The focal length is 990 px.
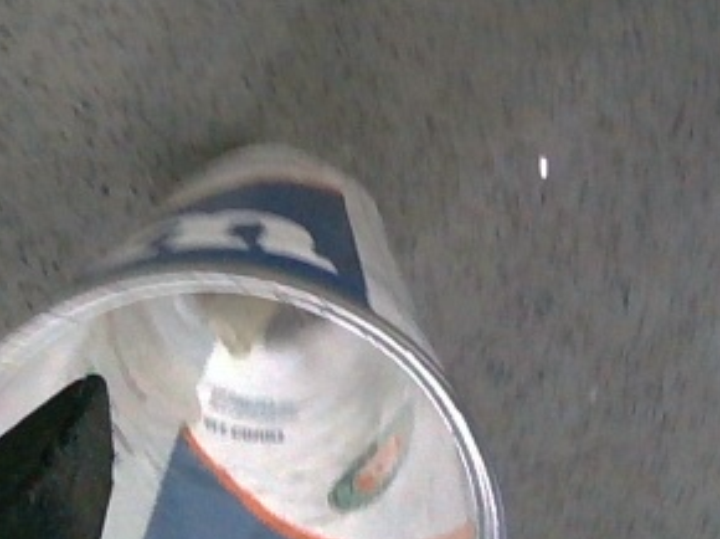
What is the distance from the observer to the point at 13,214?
12.79 inches

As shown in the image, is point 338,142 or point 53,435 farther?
point 338,142

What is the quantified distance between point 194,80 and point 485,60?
9.5 centimetres

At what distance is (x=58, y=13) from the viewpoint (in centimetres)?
31.5

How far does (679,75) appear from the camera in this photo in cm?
32.6

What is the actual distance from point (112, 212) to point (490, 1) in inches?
5.55

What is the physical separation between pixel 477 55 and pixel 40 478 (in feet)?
0.853

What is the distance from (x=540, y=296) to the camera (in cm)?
33.6

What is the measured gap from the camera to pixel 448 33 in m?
0.320

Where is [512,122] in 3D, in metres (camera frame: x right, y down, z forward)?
(0.051, -0.049, 0.326)

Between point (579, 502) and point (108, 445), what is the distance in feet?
0.894

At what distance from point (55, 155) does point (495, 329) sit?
6.11 inches

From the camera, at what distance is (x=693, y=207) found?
0.334 metres

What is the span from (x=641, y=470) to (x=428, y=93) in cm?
15.2

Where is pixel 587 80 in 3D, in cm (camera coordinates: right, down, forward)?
(7.6, -6.3, 32.5)

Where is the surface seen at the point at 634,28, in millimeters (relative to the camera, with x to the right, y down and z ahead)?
(92, -80, 323)

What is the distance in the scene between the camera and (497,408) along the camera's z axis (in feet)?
1.123

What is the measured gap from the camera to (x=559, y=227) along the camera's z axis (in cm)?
33.3

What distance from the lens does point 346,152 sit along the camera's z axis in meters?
0.325
